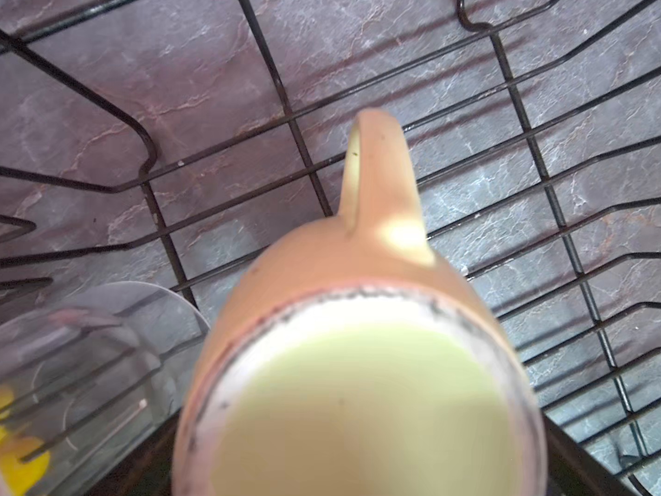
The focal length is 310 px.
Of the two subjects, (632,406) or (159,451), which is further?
(632,406)

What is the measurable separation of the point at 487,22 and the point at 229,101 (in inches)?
5.94

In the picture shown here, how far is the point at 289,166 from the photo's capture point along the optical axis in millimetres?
174

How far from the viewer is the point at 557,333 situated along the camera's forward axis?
0.18 m

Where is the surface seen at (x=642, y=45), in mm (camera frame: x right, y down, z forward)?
(185, -112, 165)

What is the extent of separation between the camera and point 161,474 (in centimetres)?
7.6

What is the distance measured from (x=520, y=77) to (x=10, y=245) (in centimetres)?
29.3

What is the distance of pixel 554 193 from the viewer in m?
0.17

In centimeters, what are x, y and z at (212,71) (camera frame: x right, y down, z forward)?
(-6.3, -9.0, 17.2)

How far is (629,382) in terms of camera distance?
0.582 feet

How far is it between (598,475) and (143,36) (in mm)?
243

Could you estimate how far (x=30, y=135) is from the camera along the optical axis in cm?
17.7

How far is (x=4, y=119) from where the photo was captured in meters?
0.18

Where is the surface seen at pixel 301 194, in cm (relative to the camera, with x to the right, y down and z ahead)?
(-1.5, -2.8, 17.5)

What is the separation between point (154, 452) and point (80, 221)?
149mm

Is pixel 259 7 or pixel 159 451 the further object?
pixel 259 7

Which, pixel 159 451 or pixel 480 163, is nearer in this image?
pixel 159 451

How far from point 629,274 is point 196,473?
0.23m

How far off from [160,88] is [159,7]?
0.133 ft

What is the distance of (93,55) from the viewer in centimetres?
17.4

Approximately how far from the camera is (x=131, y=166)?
17.6 cm
